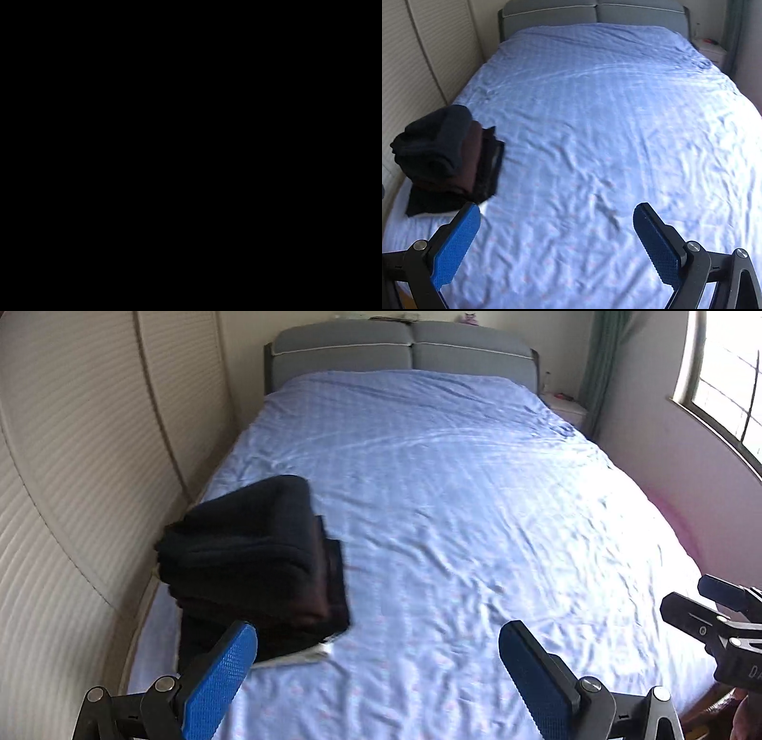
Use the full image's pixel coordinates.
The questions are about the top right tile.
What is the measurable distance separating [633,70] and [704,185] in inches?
27.19

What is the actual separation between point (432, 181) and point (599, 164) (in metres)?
0.455

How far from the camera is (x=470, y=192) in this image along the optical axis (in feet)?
1.376

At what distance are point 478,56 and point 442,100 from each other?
868 mm

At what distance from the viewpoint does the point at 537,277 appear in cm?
39.5

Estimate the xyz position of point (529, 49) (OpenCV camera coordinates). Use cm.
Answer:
(-29.3, -74.1, 123.6)

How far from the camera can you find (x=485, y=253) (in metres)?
0.426

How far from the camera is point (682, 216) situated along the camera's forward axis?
0.453 meters

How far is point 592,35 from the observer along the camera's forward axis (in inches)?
49.69

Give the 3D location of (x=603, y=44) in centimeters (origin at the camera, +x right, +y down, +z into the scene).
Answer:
(22.6, -74.4, 118.4)

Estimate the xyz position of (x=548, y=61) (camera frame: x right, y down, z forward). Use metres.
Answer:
(-0.131, -0.545, 1.070)

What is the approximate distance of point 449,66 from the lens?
148.6cm

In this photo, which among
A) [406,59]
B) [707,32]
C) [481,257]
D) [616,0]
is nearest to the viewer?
[481,257]

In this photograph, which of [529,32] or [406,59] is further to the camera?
[529,32]

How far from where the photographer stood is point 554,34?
1.319 m

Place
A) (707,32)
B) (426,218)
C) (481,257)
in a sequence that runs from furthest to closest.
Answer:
(707,32), (426,218), (481,257)

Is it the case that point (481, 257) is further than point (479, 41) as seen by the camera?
No

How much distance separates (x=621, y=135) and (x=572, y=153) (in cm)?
17.9

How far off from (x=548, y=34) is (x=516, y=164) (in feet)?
3.941

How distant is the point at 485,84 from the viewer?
0.990 m

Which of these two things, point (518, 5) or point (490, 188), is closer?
point (490, 188)

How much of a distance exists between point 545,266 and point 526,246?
6.9 cm

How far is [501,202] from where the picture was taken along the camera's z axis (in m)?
0.520
